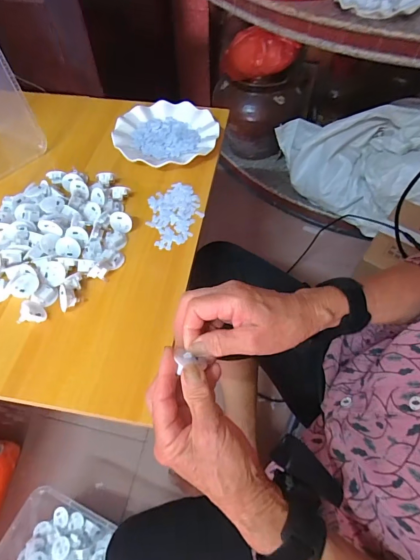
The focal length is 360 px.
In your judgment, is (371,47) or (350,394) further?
(371,47)

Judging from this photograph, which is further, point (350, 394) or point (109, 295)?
point (109, 295)

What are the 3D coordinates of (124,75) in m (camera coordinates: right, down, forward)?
(-0.316, -0.755, 1.270)

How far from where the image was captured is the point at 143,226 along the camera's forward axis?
1.740ft

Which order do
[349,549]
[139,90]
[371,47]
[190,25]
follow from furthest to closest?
[139,90] > [190,25] > [371,47] > [349,549]

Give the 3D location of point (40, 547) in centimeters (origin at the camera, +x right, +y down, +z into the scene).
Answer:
(-30.3, 47.0, 66.8)

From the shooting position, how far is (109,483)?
0.796 metres

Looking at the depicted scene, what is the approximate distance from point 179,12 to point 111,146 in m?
0.685

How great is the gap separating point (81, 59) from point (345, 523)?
862mm

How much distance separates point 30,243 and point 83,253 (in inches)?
2.88

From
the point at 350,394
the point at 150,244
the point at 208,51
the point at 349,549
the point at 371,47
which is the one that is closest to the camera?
the point at 349,549

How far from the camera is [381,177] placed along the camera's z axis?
93.7 cm

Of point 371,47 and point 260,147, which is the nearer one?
point 371,47

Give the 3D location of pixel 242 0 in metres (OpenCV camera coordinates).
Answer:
(0.079, -0.701, 0.855)

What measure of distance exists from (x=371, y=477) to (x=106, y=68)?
1410 mm

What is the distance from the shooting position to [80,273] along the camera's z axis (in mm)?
461

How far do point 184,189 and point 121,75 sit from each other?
0.972 metres

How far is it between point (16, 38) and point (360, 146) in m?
0.900

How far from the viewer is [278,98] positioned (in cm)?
108.4

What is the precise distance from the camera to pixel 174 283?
1.601 ft

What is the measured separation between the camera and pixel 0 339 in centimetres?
42.6

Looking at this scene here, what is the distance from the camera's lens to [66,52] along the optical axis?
0.691 meters

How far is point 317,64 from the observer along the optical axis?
1.198m
